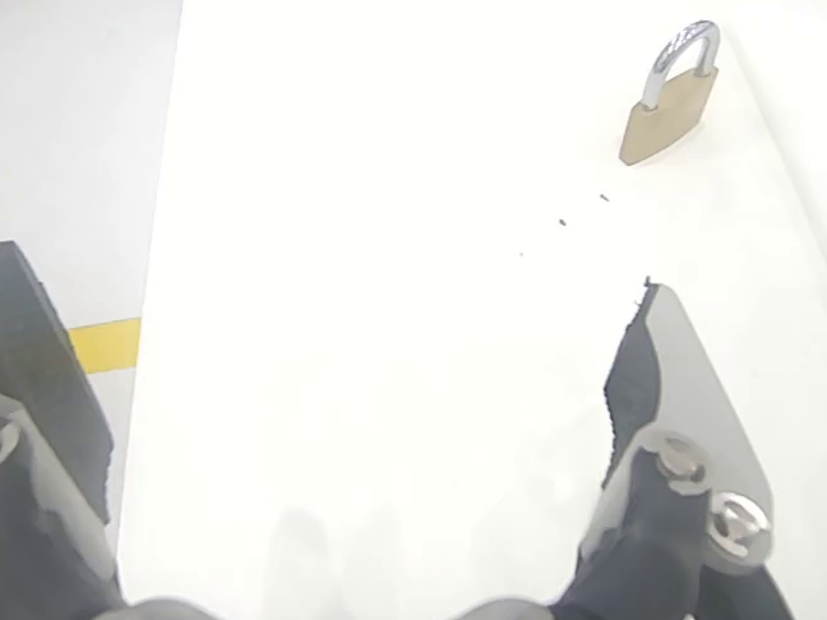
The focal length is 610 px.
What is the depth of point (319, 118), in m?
0.346
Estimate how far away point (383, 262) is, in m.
0.287
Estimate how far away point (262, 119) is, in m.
0.356
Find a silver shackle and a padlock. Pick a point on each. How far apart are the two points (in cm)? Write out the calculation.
Silver shackle: at (703, 29), depth ~ 24.7 cm
Padlock: at (669, 109), depth ~ 26.7 cm
Difference in the image plane ~ 2.9 cm
Depth difference = 26.7 - 24.7 = 2.0 cm
Distance = sqrt(difference in the image plane**2 + depth difference**2) = sqrt(2.9**2 + 2.0**2) = 3.5 cm
